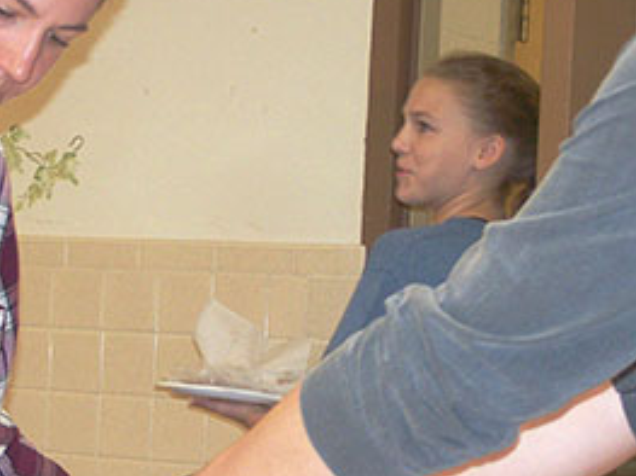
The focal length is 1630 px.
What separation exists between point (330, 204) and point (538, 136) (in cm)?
74

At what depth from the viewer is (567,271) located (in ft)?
3.43

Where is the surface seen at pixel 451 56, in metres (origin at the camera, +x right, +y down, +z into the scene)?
(0.29, -0.40, 3.60)

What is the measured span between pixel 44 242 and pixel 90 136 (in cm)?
31

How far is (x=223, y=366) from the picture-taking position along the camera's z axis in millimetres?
3515

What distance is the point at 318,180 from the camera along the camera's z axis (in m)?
4.05

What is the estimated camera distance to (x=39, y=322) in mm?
4373

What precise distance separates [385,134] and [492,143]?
0.56 metres

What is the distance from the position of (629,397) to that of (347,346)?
0.41 m

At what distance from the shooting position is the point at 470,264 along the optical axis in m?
1.11

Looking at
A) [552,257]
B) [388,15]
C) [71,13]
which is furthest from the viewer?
[388,15]

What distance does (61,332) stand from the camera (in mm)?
4348

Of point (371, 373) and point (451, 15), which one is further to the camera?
point (451, 15)

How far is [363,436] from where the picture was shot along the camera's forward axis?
1138 millimetres

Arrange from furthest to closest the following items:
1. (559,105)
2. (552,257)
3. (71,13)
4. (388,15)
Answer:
(388,15) > (559,105) > (71,13) > (552,257)

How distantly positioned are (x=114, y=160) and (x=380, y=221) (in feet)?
2.62

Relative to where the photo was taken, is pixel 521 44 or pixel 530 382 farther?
pixel 521 44

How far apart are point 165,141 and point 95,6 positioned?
94.8 inches

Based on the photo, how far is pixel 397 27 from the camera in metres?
3.96

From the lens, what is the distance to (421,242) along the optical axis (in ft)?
10.0

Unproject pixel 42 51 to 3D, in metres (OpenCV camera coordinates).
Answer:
(-0.31, -0.21, 1.82)

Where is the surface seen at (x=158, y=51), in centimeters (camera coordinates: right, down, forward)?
(-42, -49, 428)
